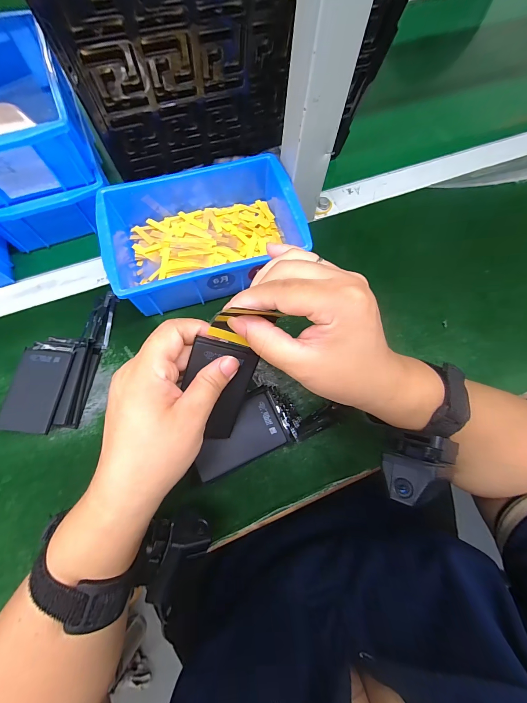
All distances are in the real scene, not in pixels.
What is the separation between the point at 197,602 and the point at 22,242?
417mm

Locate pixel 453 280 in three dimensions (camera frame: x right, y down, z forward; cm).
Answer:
(22.6, -8.5, 33.7)

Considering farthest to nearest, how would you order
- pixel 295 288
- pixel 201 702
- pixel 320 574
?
pixel 320 574, pixel 201 702, pixel 295 288

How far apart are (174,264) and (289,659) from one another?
1.119 feet

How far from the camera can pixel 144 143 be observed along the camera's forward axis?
30.0cm

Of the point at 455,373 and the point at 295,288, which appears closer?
the point at 295,288

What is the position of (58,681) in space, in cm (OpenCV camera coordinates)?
(-11.9, 19.1, 16.5)

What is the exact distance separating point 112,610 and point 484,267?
47.3 cm

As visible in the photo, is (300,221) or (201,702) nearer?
(201,702)

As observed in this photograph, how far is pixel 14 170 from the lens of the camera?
26.5 centimetres

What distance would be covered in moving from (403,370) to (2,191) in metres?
0.40

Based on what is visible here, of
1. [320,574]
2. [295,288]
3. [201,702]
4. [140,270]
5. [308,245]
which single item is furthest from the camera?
[140,270]

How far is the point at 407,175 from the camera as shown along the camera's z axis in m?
0.40

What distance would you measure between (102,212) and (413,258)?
35.2 cm

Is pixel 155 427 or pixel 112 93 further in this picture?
pixel 112 93

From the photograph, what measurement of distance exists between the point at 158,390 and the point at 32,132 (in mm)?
264

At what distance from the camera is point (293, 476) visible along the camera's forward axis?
26.6 cm

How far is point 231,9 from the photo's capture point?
21.6 centimetres

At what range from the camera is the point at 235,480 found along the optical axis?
0.868 feet

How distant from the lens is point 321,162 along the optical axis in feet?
0.97

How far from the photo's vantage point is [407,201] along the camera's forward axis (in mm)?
386

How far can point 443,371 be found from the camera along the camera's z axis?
0.20 meters

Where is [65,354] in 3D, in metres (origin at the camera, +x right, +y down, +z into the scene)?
(-0.193, 0.003, 0.276)
